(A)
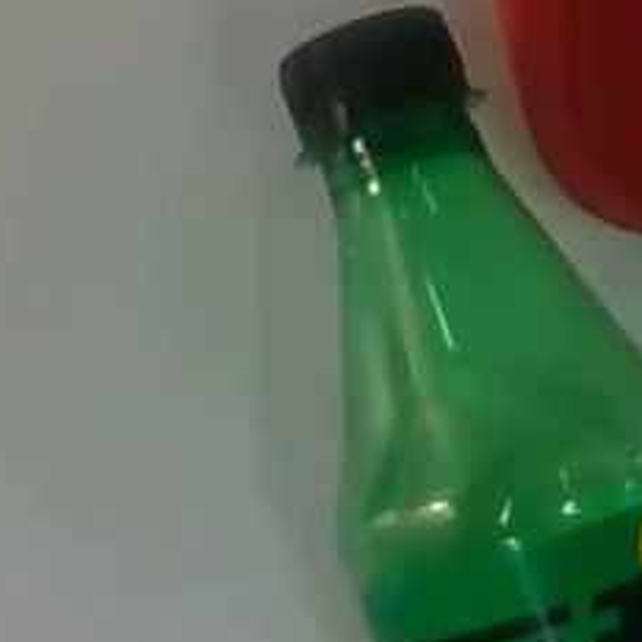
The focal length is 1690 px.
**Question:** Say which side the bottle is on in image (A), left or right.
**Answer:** right

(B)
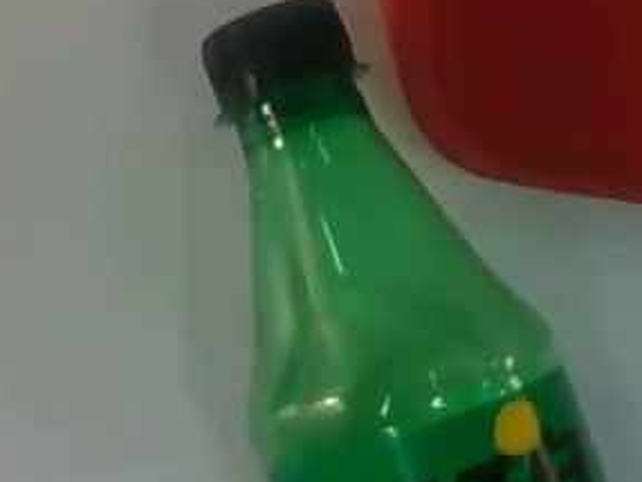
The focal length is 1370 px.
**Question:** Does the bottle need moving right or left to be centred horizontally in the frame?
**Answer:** left

